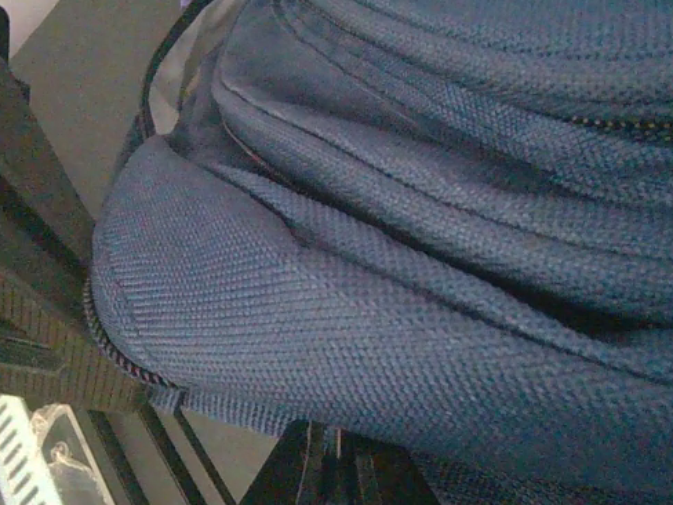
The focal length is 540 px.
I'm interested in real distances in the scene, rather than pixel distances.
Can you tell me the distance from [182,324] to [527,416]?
51 mm

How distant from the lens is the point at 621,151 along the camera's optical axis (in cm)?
7.8

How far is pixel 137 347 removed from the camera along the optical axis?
0.278ft

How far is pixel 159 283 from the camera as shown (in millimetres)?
86

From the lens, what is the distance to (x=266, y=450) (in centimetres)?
26.3

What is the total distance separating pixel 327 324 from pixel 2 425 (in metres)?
0.359

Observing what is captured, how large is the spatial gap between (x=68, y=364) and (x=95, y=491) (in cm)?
23.7

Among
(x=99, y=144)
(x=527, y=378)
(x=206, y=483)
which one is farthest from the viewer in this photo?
(x=99, y=144)

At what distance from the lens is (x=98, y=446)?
30.5cm

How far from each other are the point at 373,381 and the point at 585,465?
3.2 centimetres

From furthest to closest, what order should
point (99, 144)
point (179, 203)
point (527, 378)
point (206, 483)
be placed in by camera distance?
1. point (99, 144)
2. point (206, 483)
3. point (179, 203)
4. point (527, 378)

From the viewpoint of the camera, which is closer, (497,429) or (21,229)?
(497,429)

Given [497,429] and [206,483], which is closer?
[497,429]

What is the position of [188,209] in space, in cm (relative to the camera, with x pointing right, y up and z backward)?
(-2.6, 0.8, -9.4)

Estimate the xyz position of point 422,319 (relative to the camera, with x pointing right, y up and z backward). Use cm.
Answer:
(1.2, -0.9, -7.5)

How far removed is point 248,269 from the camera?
8.2 centimetres

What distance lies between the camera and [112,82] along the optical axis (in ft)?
1.360

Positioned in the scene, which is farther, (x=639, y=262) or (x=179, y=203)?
(x=179, y=203)

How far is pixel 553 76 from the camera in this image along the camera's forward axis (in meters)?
0.077

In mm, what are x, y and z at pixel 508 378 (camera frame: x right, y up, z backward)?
(23, -17, -72)

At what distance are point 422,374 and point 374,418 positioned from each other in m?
0.010

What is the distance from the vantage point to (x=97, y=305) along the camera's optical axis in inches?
3.63
